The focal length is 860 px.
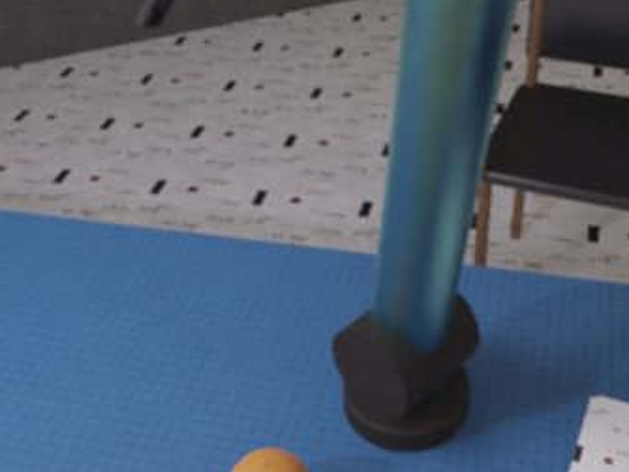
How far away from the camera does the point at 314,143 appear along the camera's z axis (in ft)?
8.948

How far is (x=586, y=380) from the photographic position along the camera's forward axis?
93.1cm

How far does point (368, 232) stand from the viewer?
2349mm

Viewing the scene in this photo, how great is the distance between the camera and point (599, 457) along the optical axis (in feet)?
2.785

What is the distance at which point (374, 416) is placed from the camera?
0.870m

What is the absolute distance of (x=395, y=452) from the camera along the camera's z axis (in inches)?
34.45

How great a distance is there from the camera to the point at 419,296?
0.760 meters

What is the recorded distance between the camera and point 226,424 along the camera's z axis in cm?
92.2

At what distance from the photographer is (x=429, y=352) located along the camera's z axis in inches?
32.20
